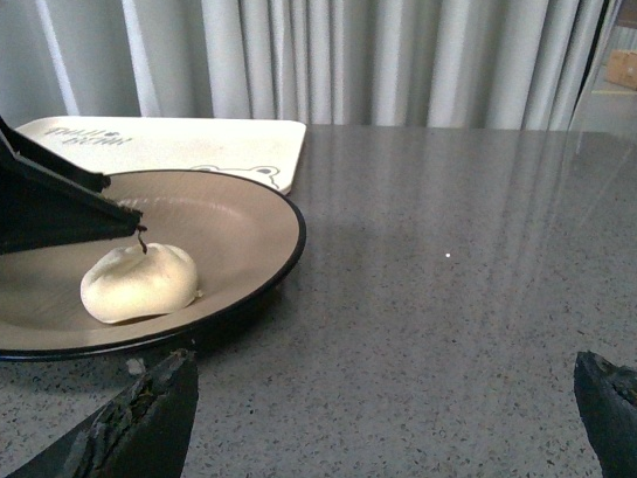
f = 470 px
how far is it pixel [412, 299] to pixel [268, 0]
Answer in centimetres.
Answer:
Roughly 51.2 cm
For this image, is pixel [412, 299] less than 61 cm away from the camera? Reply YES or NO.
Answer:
YES
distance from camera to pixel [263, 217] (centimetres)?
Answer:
Roughly 33.0 cm
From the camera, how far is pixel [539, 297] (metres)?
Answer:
Roughly 0.316 m
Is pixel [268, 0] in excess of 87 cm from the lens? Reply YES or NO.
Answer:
NO
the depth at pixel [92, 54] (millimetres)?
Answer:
Roughly 710 mm
